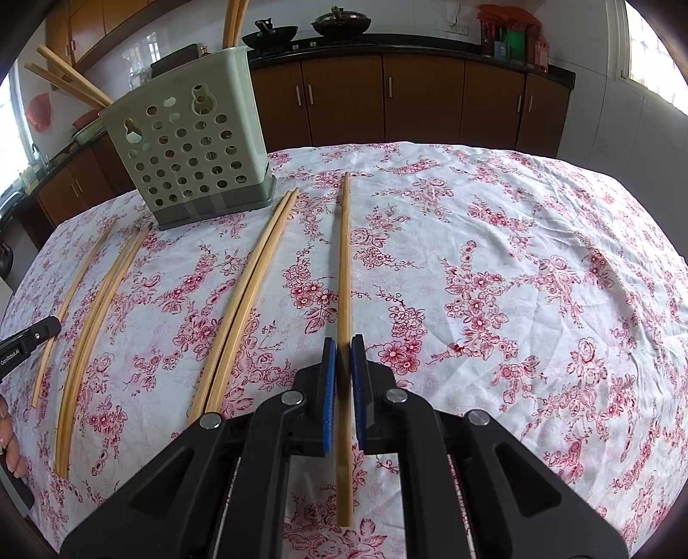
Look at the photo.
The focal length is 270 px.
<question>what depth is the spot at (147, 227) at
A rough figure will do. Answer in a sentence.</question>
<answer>The camera sees the spot at (147, 227) at a depth of 0.22m.</answer>
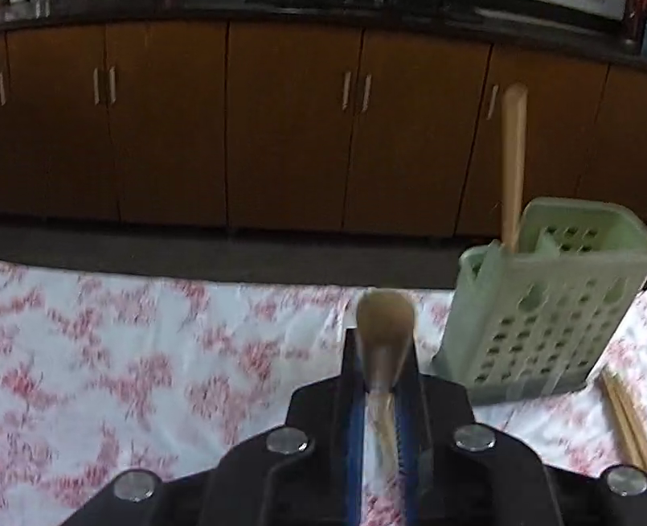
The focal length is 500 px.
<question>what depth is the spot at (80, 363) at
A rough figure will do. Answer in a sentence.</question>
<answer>The camera sees the spot at (80, 363) at a depth of 0.35m.</answer>
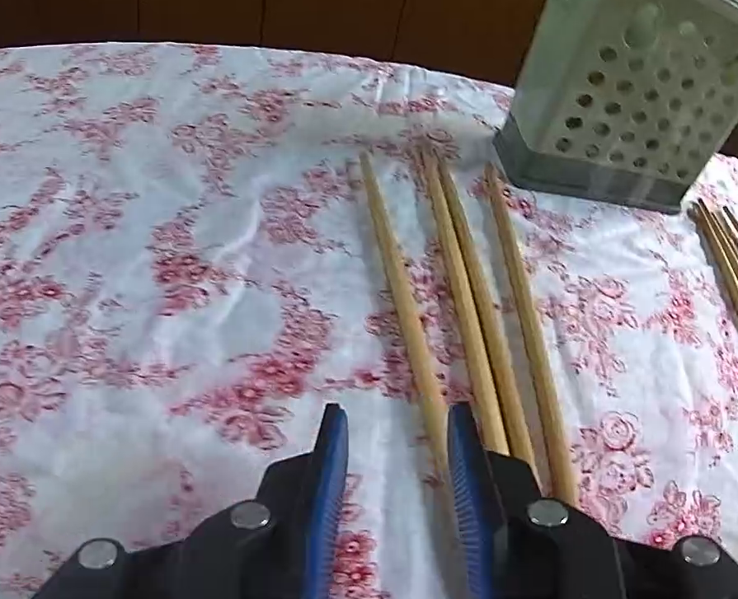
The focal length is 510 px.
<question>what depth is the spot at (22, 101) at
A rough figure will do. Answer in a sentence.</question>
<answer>The camera sees the spot at (22, 101) at a depth of 0.25m.</answer>
